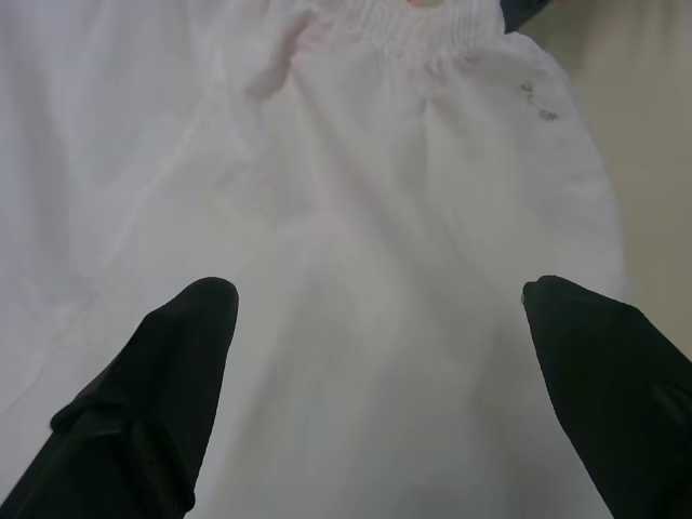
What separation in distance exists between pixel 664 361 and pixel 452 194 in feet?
0.366

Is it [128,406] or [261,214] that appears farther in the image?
[261,214]

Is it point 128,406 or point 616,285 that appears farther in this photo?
point 616,285

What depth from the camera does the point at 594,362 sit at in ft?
0.243

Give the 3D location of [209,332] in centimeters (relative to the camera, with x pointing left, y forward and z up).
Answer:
(2.6, 8.2, -1.4)

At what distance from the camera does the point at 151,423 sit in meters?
0.060

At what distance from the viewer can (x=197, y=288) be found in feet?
0.297

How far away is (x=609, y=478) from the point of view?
71 mm

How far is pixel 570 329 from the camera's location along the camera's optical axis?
0.081m

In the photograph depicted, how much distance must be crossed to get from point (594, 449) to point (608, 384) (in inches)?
0.53

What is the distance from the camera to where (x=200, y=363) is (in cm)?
7.5

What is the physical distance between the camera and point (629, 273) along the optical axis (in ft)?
0.465

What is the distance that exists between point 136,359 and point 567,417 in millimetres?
79

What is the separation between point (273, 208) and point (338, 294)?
0.052 metres

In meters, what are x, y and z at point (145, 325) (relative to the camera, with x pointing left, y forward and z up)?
(0.034, 0.074, -0.011)

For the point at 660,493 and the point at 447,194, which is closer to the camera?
the point at 660,493

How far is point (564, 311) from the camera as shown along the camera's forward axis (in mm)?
84
